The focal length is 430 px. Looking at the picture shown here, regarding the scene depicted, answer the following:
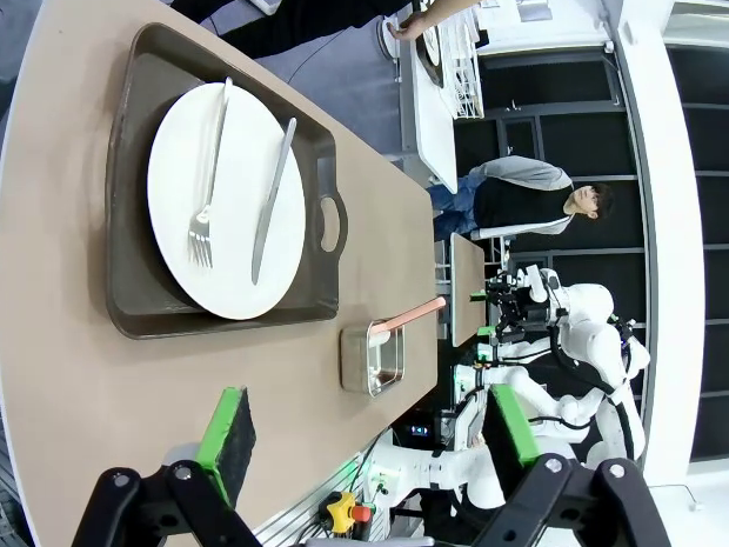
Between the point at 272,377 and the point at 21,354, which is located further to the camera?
the point at 272,377

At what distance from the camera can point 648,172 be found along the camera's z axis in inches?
135.20

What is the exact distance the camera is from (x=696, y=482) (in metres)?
2.907

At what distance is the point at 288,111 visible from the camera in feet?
1.731

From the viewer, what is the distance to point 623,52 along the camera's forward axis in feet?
11.356

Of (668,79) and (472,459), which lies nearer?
(472,459)

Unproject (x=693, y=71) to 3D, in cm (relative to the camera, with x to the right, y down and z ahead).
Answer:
(344.9, -213.6, 316.4)

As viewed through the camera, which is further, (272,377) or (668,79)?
(668,79)

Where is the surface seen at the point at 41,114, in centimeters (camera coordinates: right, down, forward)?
(-24.7, -12.2, 24.5)

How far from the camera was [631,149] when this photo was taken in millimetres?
3717

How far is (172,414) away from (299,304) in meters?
0.254

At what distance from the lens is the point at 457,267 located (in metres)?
2.255

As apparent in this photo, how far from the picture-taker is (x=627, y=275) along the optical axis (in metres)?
3.714

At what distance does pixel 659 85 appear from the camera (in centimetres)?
332.2

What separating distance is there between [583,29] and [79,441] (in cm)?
508.3

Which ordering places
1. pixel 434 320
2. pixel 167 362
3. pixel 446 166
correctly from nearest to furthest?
pixel 167 362
pixel 434 320
pixel 446 166

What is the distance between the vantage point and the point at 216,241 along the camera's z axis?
42.6cm

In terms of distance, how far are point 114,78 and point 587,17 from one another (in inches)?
196.56

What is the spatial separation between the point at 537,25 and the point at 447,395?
158.83 inches

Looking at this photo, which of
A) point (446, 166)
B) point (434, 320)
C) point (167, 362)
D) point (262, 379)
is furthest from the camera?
point (446, 166)

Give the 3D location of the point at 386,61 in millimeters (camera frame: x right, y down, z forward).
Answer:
(174, -1689, 3132)

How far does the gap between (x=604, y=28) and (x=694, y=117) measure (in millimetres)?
1339

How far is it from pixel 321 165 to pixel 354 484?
82.6 centimetres
